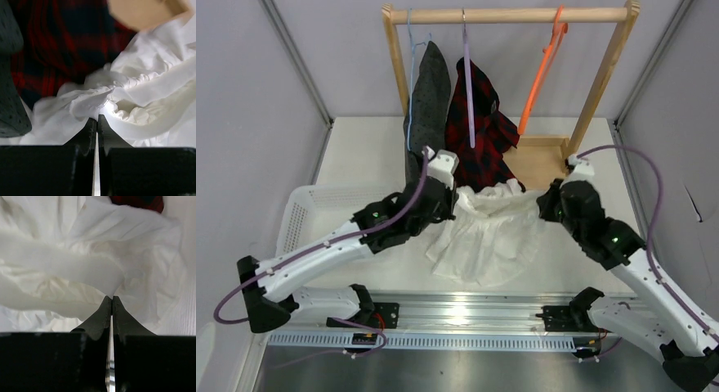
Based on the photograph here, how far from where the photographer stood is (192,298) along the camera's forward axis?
0.867ft

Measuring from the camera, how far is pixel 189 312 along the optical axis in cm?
26.6

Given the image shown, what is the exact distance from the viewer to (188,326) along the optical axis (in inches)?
10.49

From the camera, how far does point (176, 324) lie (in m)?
0.275

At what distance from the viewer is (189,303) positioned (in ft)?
0.874

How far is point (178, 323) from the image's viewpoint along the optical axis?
0.896ft

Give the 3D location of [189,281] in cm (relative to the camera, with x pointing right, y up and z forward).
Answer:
(15.9, 2.2, 26.6)

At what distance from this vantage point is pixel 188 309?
0.267 m

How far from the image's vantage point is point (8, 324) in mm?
431

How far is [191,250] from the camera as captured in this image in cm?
26.4

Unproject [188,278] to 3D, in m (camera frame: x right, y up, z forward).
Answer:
(0.159, 0.027, 0.266)

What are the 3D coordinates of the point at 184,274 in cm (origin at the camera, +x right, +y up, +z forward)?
(15.2, 3.4, 26.8)
